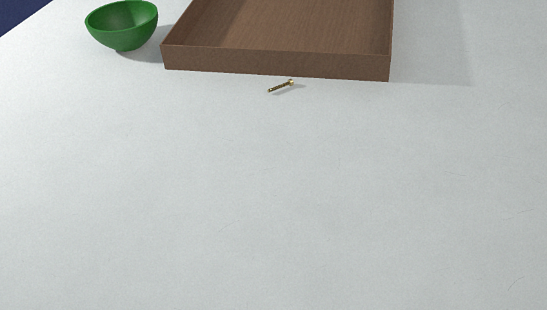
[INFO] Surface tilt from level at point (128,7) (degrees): 77
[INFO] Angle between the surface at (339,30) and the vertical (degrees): 90
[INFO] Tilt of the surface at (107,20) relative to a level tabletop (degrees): 62
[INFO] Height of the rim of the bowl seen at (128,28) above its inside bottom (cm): 3.6
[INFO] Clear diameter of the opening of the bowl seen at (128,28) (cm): 8.1
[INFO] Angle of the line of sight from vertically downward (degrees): 49
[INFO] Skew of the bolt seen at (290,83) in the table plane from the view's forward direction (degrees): 63
